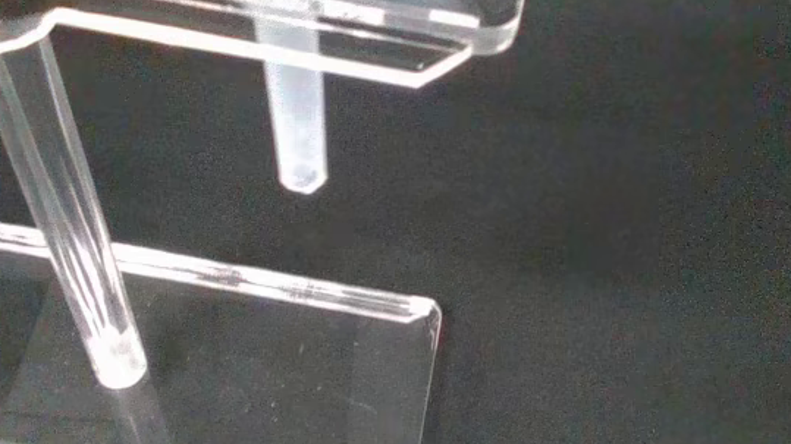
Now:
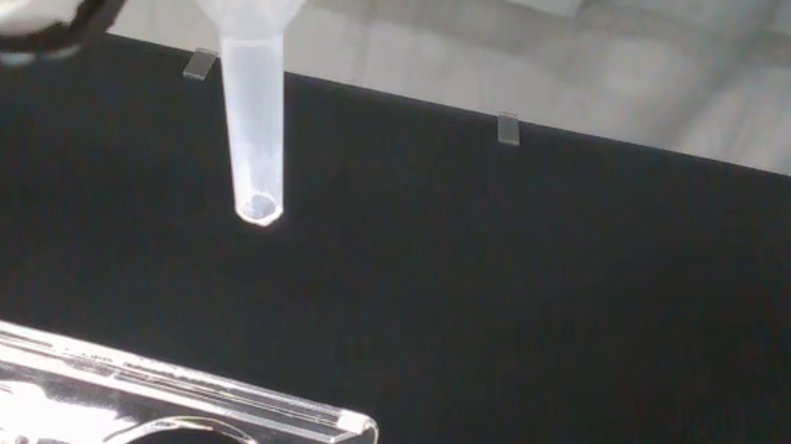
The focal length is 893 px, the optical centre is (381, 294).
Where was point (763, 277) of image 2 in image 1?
out of view
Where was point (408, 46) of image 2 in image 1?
out of view
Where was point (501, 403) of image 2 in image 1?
[647, 32]
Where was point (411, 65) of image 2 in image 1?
out of view
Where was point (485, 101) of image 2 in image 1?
out of view
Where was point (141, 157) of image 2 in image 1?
out of view
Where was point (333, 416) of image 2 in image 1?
moved
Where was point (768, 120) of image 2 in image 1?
out of view
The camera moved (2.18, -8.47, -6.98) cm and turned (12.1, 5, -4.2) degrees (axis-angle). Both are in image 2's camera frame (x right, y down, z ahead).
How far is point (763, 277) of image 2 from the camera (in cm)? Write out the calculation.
Same point in image 1: out of view, so can't triangulate
Estimated depth ≈ 64.7 cm
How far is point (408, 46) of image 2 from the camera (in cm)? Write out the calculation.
Same point in image 1: out of view, so can't triangulate
Estimated depth ≈ 100.3 cm
